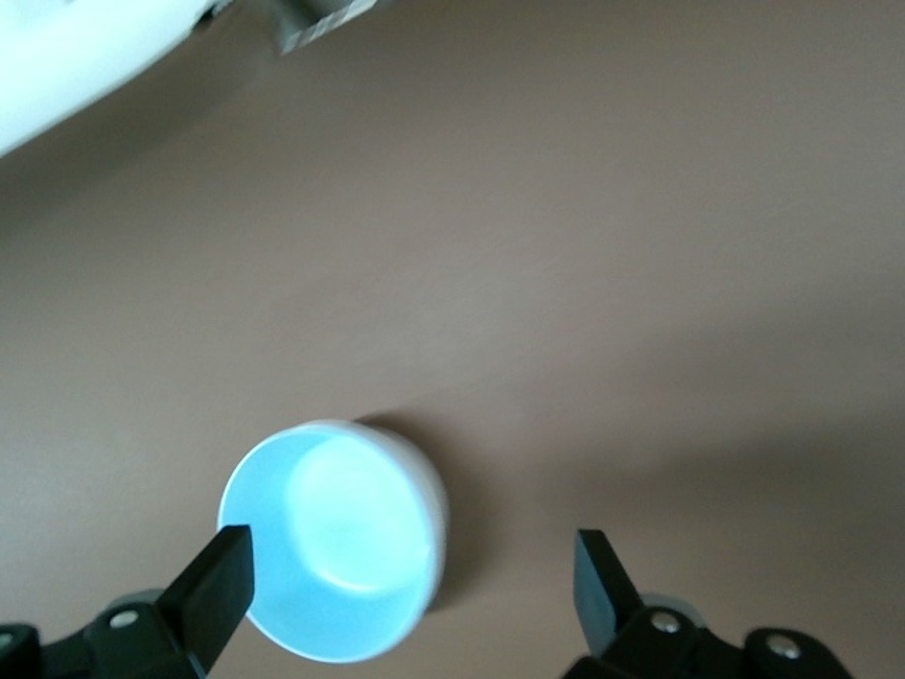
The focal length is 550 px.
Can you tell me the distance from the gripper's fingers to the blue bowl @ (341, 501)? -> 6.4 inches
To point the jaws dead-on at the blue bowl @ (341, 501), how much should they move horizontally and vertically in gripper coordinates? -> left 2.1 inches, then down 1.9 inches
